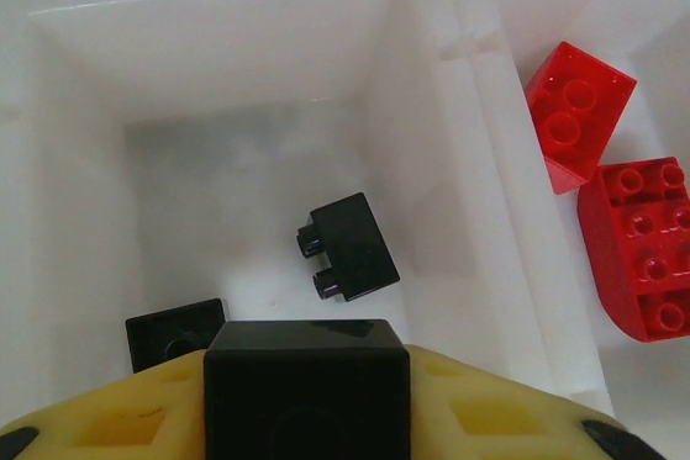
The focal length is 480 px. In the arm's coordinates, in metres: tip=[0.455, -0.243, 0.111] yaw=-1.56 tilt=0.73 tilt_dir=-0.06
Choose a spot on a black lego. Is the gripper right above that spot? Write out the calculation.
Black lego: at (307, 418)
Going straight down, the gripper lands at: (308, 372)
Error right in the image ≈ -0.002 m
Error up in the image ≈ -0.006 m
Image right, in the arm's axes = (cos(yaw), sin(yaw)) = (cos(-1.56), sin(-1.56)) = (0.011, -1.000)
Image up, in the arm's axes = (-sin(yaw), cos(yaw)) = (1.000, 0.011)
Move = error right · image right + error up · image up = -0.002 · (0.011, -1.000) + (-0.006) · (1.000, 0.011) = (-0.006, 0.002) m
New position = tip + move = (0.455, -0.243) + (-0.006, 0.002) = (0.449, -0.241) m
Distance to move = √((-0.006)² + 0.002²) = 0.006 m
Lined up (within 0.02 m)? 0.006 < 0.02, so yes
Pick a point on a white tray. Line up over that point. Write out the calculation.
White tray: at (456, 36)
Going straight down, the gripper lands at: (308, 372)
Error right in the image ≈ 0.040 m
Error up in the image ≈ 0.081 m
Image right, in the arm's axes = (cos(yaw), sin(yaw)) = (cos(-1.56), sin(-1.56)) = (0.011, -1.000)
Image up, in the arm's axes = (-sin(yaw), cos(yaw)) = (1.000, 0.011)
Move = error right · image right + error up · image up = 0.040 · (0.011, -1.000) + 0.081 · (1.000, 0.011) = (0.081, -0.039) m
New position = tip + move = (0.455, -0.243) + (0.081, -0.039) = (0.536, -0.282) m
Distance to move = √(0.081² + (-0.039)²) = 0.090 m
Lined up before the move (within 0.02 m)? 0.090 ≥ 0.02, so no
